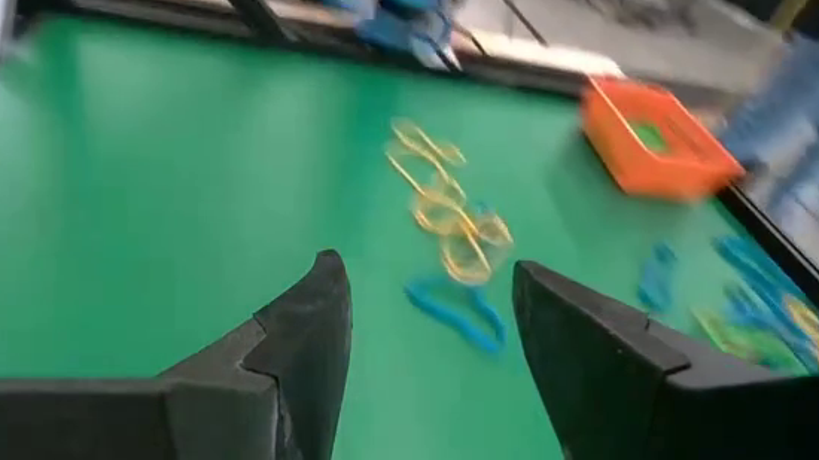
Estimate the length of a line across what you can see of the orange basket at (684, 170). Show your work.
True span ≈ 16.8 cm
Edge pixels: (590, 80), (700, 197)
Span in the image = √((700 − 590)² + (197 − 80)²) = 161 px
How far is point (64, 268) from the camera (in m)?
0.276
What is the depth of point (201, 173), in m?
0.361
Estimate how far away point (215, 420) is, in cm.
4.0
